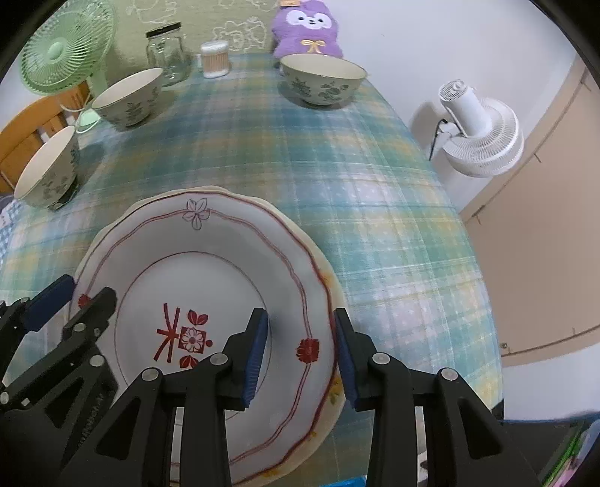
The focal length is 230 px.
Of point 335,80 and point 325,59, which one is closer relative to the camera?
point 335,80

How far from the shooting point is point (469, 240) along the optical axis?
0.220 meters

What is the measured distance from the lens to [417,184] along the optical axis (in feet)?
0.807

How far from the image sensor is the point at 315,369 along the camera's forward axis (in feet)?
0.308

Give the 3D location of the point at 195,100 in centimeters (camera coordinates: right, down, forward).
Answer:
(-16.7, -25.3, 28.4)

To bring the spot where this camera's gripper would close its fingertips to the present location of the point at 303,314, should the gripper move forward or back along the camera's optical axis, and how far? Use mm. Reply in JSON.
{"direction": "back", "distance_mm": 21}

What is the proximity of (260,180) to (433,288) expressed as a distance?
0.644 feet

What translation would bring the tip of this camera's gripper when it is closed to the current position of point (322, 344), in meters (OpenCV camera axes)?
(0.010, 0.003, -0.031)

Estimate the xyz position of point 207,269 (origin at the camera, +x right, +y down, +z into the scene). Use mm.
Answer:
(-57, 8, 137)

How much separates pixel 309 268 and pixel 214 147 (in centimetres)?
20.5

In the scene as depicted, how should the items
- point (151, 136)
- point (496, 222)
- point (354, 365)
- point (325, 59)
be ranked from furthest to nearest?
point (496, 222), point (325, 59), point (151, 136), point (354, 365)

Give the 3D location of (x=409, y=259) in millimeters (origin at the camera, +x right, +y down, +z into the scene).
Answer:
(103, 2, 199)

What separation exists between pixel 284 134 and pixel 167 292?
0.730 ft

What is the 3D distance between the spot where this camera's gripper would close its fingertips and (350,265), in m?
0.079

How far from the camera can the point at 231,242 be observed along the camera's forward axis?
0.434 feet

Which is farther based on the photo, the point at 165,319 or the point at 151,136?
the point at 151,136

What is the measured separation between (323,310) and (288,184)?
14.9 centimetres

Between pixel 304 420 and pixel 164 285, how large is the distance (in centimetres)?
11.7

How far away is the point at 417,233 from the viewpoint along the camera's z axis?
213mm

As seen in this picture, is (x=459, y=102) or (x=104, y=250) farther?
(x=459, y=102)

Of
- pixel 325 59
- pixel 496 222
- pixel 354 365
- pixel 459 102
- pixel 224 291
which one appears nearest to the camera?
pixel 354 365

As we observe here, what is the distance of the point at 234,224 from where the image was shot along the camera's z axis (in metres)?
0.130

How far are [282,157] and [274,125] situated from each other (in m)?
0.068

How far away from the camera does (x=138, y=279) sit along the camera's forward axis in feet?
0.434

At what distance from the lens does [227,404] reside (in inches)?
2.43

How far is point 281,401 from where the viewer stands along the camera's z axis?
3.69 inches

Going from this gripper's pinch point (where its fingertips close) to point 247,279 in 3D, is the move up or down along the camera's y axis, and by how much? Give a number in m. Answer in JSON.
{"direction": "up", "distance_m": 0.024}
